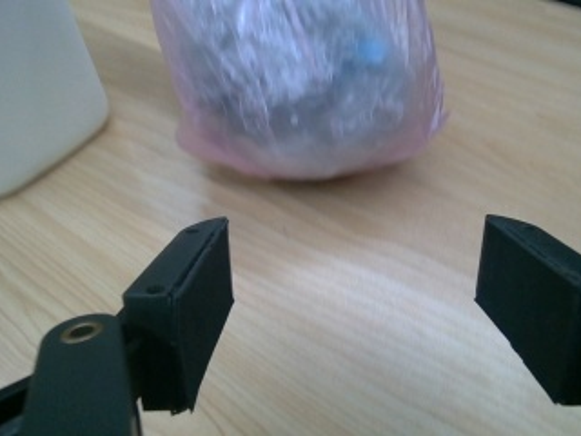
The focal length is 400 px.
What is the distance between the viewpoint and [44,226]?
0.227 metres

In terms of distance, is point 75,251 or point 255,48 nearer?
point 255,48

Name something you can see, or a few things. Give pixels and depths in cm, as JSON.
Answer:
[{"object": "bag", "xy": [296, 82], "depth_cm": 17.8}]

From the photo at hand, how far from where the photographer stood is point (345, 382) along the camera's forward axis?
0.575ft

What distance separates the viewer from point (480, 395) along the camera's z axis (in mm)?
170

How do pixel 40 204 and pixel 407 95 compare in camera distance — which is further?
pixel 40 204

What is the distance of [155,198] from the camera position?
0.237 metres

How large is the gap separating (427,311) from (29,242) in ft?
0.696

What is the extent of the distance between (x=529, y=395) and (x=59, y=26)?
0.293m

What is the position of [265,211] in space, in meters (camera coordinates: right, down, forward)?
(-0.014, -0.004, 0.231)

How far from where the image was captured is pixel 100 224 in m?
0.228

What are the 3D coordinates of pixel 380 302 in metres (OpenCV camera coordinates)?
(0.046, 0.043, 0.196)

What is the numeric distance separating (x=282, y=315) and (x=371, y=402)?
5.7cm

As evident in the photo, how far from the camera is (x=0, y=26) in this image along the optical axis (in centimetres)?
19.3

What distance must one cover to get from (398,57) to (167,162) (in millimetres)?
152

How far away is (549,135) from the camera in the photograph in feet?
0.876

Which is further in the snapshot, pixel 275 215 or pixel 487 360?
pixel 275 215

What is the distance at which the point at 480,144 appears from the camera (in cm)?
26.3
